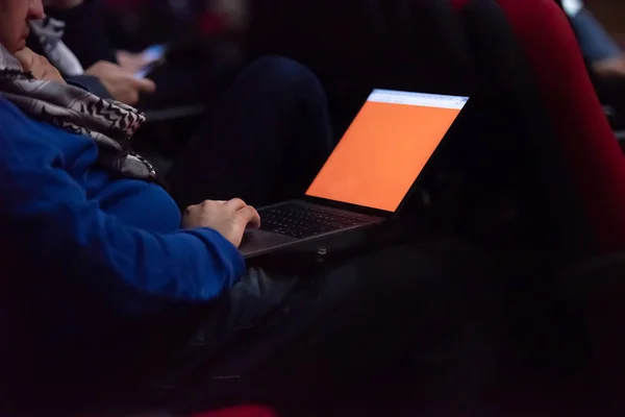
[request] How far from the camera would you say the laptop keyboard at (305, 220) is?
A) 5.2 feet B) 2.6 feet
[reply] A
